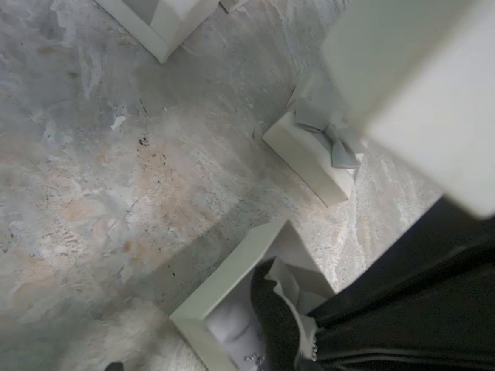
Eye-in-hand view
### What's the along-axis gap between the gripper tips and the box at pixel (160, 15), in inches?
5.0 inches.

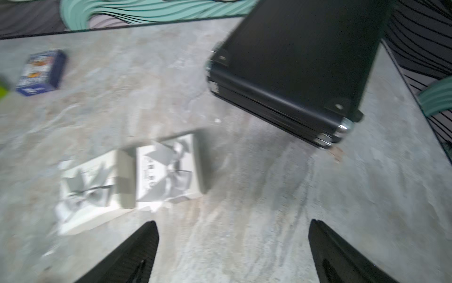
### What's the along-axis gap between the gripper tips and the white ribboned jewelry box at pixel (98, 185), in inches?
3.2 inches.

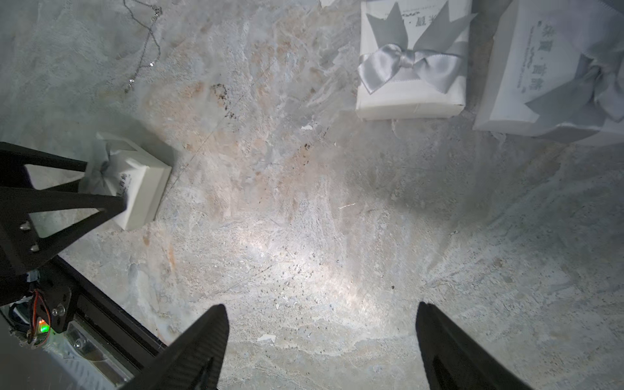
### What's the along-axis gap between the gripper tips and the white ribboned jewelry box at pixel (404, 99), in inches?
4.1 inches.

